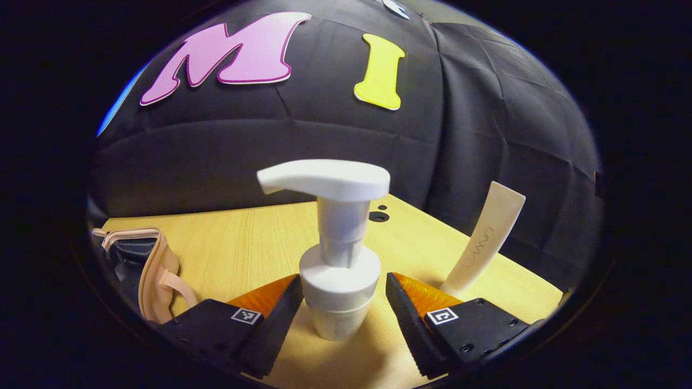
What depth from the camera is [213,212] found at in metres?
0.340

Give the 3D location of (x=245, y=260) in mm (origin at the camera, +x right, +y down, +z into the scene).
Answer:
(-160, 113, 226)

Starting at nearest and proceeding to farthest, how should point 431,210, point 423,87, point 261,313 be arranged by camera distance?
point 261,313 < point 423,87 < point 431,210

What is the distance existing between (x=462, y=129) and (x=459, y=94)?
0.521 ft

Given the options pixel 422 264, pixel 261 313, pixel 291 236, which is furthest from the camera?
pixel 291 236

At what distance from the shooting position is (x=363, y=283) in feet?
0.272

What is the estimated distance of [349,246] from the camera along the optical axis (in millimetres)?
80

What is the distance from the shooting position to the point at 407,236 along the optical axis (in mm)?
333

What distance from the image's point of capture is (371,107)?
1.182 feet

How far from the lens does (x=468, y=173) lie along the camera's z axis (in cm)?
49.1

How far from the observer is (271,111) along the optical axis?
275 mm

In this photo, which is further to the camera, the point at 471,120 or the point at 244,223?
the point at 471,120

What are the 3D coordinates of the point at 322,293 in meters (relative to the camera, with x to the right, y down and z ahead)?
(-0.013, 0.058, 0.080)

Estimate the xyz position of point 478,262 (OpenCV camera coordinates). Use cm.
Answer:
(15.0, 8.1, 13.9)

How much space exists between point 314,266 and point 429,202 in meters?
0.645

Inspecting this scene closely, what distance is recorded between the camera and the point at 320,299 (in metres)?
0.084

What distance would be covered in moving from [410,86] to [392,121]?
151mm

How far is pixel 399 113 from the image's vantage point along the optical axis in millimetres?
401

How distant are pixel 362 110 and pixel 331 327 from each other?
438 millimetres

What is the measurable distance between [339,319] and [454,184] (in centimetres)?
61.7

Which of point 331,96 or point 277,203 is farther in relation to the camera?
point 277,203

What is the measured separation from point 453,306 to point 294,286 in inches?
4.36

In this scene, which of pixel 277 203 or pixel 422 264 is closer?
pixel 422 264
